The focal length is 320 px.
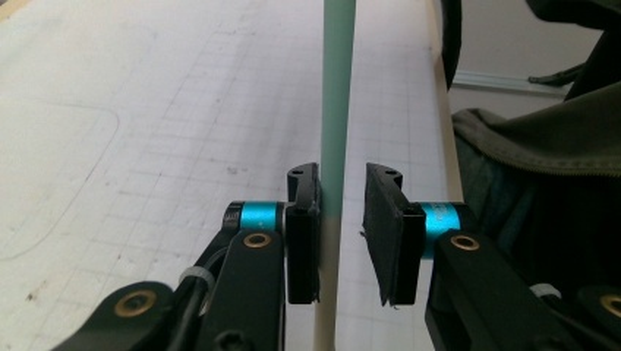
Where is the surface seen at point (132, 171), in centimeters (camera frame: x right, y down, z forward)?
(-13.9, -0.2, 24.7)

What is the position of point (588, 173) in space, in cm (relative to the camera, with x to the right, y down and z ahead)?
(23.8, -0.1, 27.0)

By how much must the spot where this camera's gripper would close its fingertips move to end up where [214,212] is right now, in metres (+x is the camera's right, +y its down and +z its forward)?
(-0.078, 0.019, 0.112)

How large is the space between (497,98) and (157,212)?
1330 mm

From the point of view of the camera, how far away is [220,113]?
0.283 metres

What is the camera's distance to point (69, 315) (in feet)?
0.616

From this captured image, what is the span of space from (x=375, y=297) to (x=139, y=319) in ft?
0.540

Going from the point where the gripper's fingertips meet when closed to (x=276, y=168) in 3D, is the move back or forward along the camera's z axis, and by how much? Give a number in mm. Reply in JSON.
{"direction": "forward", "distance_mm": 133}

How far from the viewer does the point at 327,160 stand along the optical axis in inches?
3.46

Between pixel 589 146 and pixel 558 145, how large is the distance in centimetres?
2.8

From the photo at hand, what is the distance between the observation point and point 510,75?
4.219ft

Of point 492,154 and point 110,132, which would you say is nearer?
point 110,132

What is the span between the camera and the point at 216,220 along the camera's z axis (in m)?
0.222

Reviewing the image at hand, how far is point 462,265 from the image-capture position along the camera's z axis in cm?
6.2

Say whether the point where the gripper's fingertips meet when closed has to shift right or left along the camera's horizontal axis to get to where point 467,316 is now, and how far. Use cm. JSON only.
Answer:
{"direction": "right", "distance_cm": 1.7}

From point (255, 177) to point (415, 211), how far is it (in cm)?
17.7

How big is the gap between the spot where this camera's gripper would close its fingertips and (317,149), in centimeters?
14.6

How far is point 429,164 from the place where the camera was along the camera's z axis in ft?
0.810

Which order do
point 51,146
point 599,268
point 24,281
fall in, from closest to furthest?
1. point 24,281
2. point 599,268
3. point 51,146

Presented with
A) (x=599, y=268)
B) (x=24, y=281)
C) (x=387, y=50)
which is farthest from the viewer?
(x=387, y=50)

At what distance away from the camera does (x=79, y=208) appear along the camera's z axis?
23.0 cm

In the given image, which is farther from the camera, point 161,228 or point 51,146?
point 51,146

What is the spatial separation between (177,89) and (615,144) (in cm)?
38.9

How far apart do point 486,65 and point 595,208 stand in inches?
50.15

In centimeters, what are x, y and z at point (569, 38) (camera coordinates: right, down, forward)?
(106.4, -56.3, 130.0)

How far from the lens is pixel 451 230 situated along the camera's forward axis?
0.077 metres

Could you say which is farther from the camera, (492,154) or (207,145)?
(492,154)
